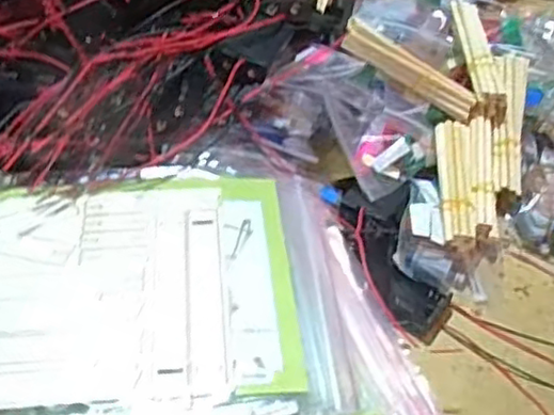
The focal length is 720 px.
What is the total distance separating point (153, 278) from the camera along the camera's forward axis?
1.132ft

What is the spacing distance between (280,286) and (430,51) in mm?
259

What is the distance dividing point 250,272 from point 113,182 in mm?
99

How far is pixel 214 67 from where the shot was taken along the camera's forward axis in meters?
0.417

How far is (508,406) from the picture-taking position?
1.257ft

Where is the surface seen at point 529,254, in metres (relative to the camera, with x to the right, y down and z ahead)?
(0.165, 0.031, 0.461)

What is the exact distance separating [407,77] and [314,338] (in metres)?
0.227

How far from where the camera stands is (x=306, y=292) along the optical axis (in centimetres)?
34.9

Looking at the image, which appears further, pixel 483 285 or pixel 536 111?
pixel 536 111

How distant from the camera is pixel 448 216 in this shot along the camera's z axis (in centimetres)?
44.0

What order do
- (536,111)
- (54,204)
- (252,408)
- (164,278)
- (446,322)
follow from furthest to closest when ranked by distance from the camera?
(536,111)
(446,322)
(54,204)
(164,278)
(252,408)

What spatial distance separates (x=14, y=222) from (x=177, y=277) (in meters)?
0.094

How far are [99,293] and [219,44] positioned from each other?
0.543ft

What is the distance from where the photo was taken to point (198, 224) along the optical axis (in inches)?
14.71

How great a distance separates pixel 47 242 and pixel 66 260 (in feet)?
0.055

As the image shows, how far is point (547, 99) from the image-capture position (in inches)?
20.00

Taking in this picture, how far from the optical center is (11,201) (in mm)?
384

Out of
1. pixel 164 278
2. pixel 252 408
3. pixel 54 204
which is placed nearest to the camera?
pixel 252 408

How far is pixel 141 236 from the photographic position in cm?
36.5

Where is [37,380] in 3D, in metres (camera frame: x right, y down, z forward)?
(-0.101, 0.073, 0.307)

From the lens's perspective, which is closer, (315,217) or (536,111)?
(315,217)

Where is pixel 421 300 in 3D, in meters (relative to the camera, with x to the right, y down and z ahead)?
(0.085, 0.055, 0.421)

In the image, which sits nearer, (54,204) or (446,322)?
(54,204)
